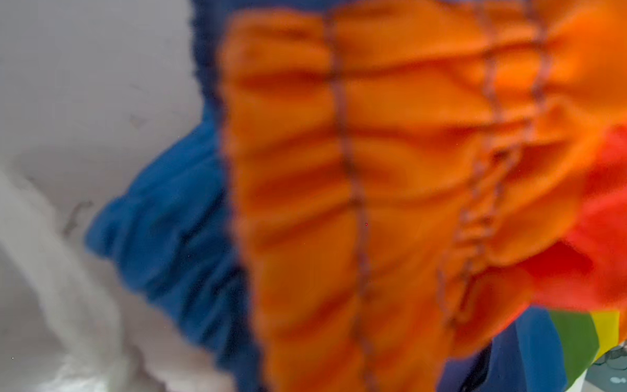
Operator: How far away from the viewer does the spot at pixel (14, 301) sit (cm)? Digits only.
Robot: 8.8
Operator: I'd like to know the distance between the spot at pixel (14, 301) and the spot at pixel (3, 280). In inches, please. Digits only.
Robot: 0.2
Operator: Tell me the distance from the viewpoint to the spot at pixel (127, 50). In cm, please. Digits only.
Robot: 8.2
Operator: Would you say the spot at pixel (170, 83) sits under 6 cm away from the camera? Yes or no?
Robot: no
